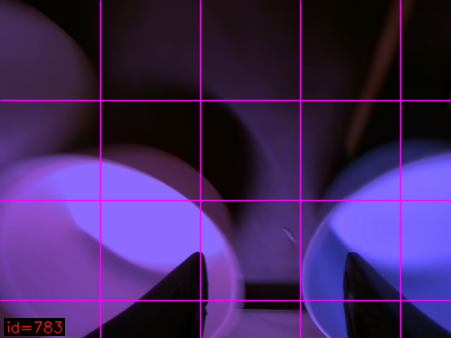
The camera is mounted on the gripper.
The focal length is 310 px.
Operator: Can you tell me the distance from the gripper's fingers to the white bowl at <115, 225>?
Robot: 5.1 in
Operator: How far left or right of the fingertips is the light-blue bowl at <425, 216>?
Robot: right 3.3 in
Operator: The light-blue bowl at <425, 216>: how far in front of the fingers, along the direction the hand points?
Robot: 2.8 in
